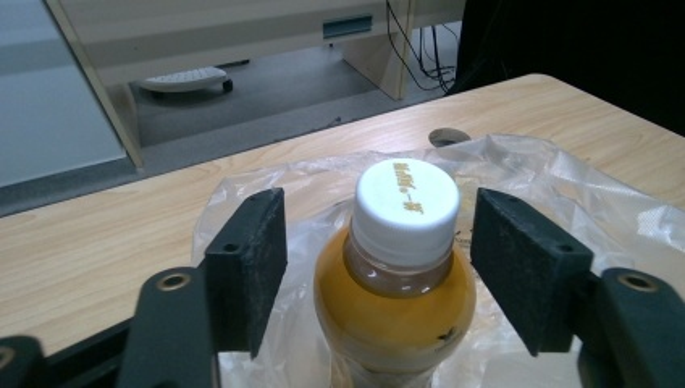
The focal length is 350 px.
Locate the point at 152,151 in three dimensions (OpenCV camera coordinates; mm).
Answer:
(-762, -173, 1398)

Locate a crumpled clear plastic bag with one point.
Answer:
(564, 186)

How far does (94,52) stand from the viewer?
3.467 ft

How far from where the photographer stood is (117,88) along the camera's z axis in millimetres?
1323

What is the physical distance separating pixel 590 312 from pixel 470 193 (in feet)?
0.703

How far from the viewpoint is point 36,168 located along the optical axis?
1.177 m

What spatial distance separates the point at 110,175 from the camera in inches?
49.68

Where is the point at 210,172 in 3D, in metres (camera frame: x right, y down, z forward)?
(-0.139, -0.023, 0.368)

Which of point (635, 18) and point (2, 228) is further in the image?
point (635, 18)

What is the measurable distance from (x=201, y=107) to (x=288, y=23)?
0.642m

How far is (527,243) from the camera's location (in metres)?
0.076

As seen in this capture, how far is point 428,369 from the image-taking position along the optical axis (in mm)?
119

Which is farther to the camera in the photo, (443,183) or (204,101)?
(204,101)

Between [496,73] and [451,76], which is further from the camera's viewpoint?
[451,76]

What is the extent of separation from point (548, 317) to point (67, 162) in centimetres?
151.6

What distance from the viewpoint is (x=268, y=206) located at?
91 millimetres

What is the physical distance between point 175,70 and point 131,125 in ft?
1.130

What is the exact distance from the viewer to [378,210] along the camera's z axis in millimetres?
93

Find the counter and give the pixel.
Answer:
(97,243)
